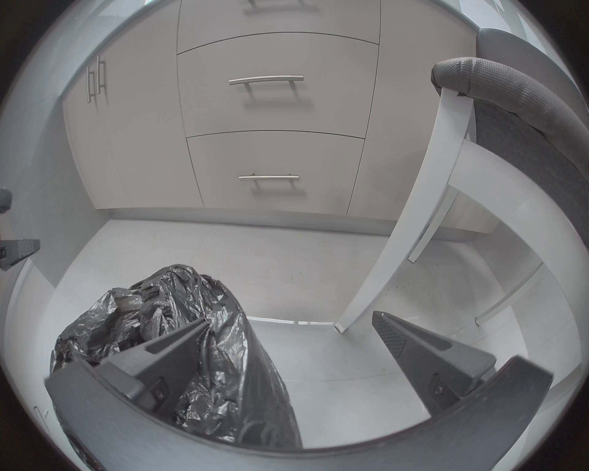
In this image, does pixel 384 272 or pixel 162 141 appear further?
pixel 162 141

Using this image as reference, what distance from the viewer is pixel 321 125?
30.9cm

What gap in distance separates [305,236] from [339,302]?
25.4 centimetres

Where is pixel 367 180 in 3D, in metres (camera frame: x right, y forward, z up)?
(0.193, 0.389, 0.147)

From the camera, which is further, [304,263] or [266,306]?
[304,263]

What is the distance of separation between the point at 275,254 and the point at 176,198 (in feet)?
1.269

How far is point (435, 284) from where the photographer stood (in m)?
0.412

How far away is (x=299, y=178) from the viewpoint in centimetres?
40.0

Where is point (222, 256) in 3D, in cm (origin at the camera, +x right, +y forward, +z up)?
(-22.7, 47.0, -6.6)

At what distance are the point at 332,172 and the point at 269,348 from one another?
1.437ft

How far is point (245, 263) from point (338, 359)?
0.347 metres

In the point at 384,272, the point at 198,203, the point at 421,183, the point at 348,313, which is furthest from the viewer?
the point at 198,203

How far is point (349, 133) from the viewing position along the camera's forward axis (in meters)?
0.315

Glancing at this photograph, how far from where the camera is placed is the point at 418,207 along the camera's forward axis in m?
0.118

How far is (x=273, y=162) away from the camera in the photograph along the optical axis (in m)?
0.373

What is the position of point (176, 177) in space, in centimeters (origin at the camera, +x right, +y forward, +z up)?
(-36.1, 39.7, 17.8)

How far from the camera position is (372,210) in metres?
0.451

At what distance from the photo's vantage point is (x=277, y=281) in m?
0.421

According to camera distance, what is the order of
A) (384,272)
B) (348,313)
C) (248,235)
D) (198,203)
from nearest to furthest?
(384,272), (348,313), (198,203), (248,235)

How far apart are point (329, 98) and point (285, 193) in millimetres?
257

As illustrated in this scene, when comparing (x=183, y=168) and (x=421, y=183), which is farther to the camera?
(x=183, y=168)

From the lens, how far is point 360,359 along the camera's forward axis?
0.273 metres

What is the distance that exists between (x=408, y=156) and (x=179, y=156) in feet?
2.025
